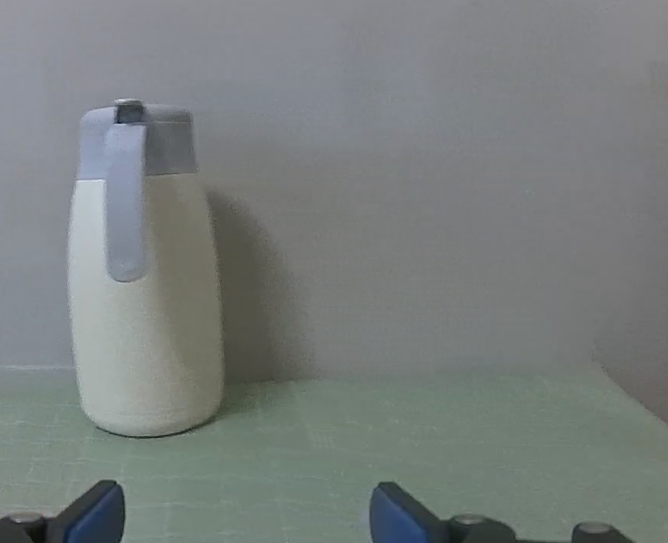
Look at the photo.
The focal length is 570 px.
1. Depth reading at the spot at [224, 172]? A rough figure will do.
0.55 m
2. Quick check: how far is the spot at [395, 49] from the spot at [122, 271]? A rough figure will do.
0.37 m
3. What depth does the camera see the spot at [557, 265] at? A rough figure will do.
0.64 m
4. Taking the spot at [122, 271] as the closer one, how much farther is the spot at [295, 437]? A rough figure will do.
0.09 m
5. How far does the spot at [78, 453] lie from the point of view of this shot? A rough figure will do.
0.41 m
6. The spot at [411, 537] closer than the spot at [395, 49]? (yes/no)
yes
